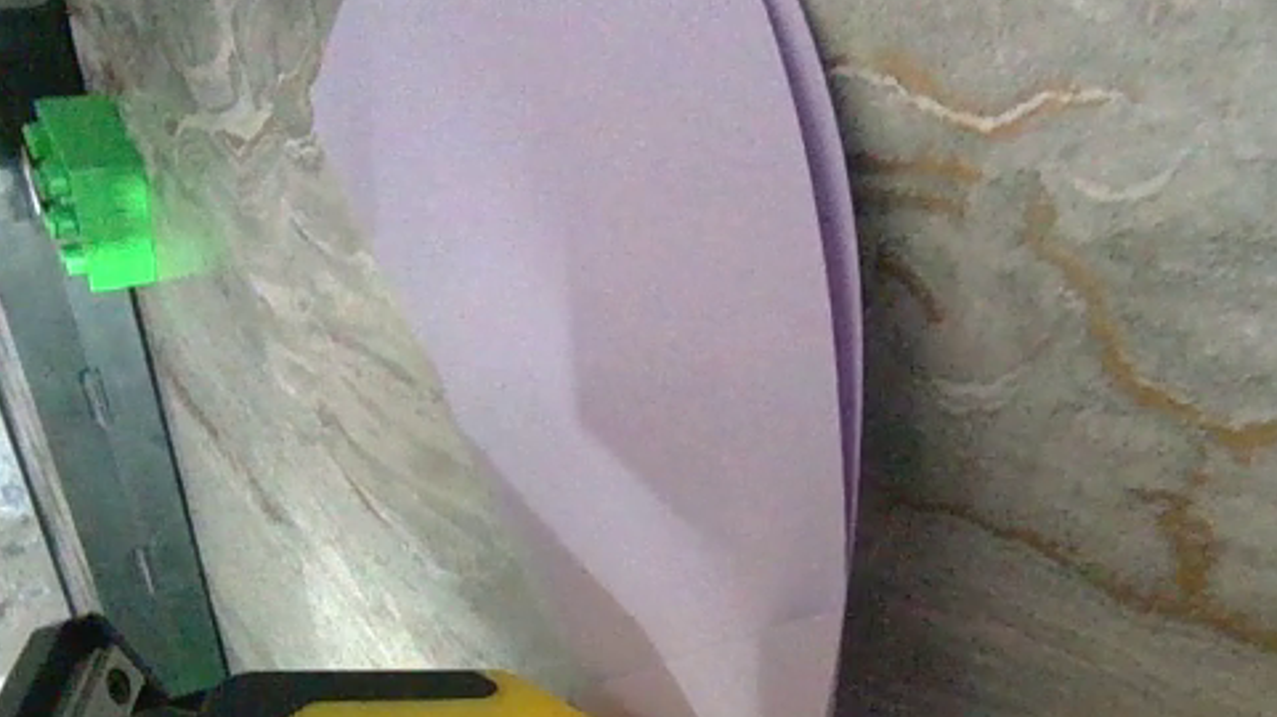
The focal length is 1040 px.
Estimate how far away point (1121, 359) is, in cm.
7.5
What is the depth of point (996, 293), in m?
0.082
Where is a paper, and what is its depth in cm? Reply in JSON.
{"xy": [564, 128], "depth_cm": 12.0}
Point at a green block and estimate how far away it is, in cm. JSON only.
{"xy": [86, 165], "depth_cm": 29.1}
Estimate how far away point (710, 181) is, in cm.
10.2
